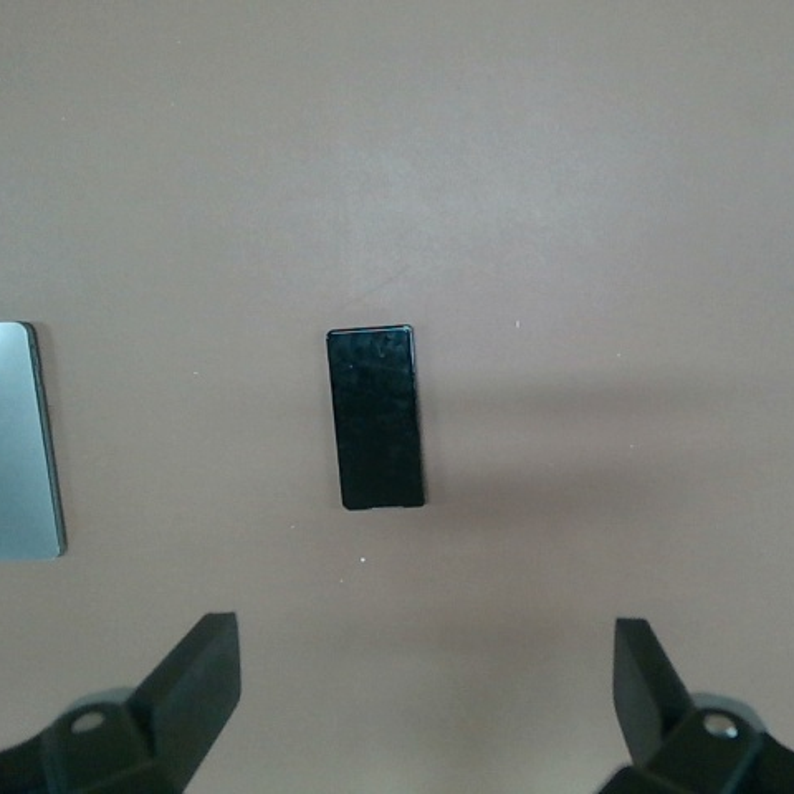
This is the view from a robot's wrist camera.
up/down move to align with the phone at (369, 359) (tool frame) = up: 1.9 in
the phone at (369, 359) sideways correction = left: 2.9 in
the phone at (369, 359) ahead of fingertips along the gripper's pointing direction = 15.2 in
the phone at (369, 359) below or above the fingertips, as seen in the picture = above
